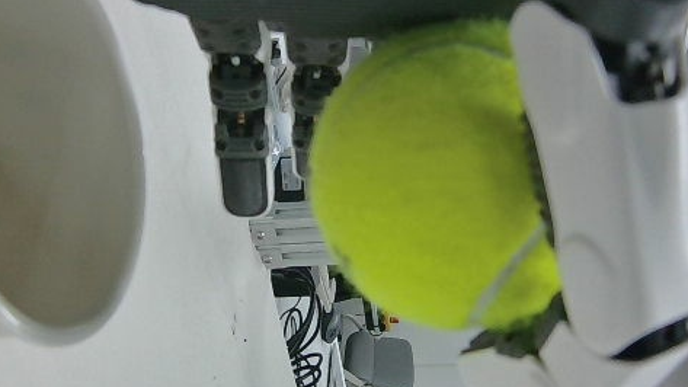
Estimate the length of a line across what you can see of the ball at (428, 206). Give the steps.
Real span: about 5.2 cm
Edge pixels: (393, 36), (454, 330)
Apparent span = sqrt((454 - 393)^2 + (330 - 36)^2) = 300 px
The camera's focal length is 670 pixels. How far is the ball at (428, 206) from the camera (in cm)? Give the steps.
Depth = focal length * real span / apparent span = 670 * 5.2 / 300 = 11.6 cm
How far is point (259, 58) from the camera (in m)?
0.17
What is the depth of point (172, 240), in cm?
45.7
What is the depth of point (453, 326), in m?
0.12
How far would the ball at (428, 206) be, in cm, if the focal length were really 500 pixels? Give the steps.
Depth = focal length * real span / apparent span = 500 * 5.2 / 300 = 8.7 cm
